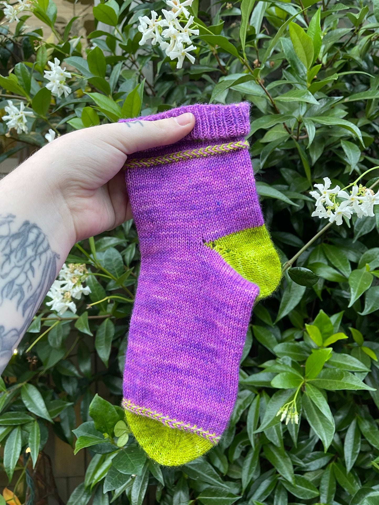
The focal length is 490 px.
(1) Estimate how far from the lens the green braided trim at [186, 154] is. Use a full sentence.
Solution: The camera is separated from the green braided trim at [186, 154] by 352mm.
(2) Which is largest, the knit sock at [193, 282] or the green braided trim at [186, 154]? Use a full sentence.
Solution: Of the knit sock at [193, 282] and the green braided trim at [186, 154], the one you would call bigger is the knit sock.
(3) What would you say the width of the knit sock at [193, 282] is? Use a full sentence.
Solution: A gripper closing on the knit sock at [193, 282] needs an opening of about 96mm.
(4) how far is the green braided trim at [186, 154] from the ribbed sock cuff at [211, 119] in real life
Use a full sentence.
Solution: The ribbed sock cuff at [211, 119] and the green braided trim at [186, 154] are 30mm apart.
(5) I need the length of the ribbed sock cuff. Use a full sentence.
Solution: The estimate for the length of the ribbed sock cuff is 93mm.
(6) Give me the depth of the ribbed sock cuff. Use a full sentence.
Solution: The ribbed sock cuff has a depth from the camera of 348mm.
